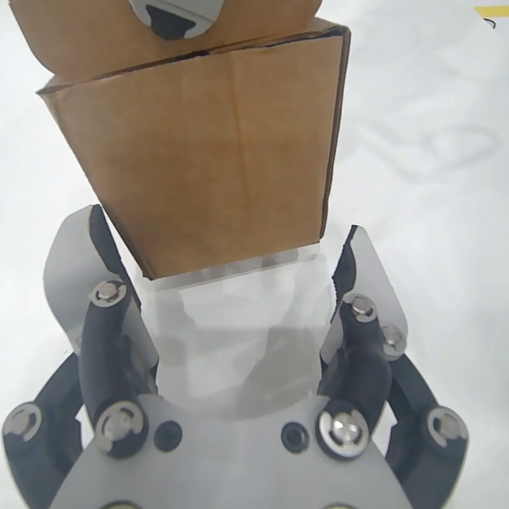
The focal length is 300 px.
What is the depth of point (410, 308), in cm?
13.5
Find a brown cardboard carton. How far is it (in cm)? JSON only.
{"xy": [204, 144], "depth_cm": 9.6}
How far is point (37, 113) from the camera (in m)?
0.24
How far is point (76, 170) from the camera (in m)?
0.20
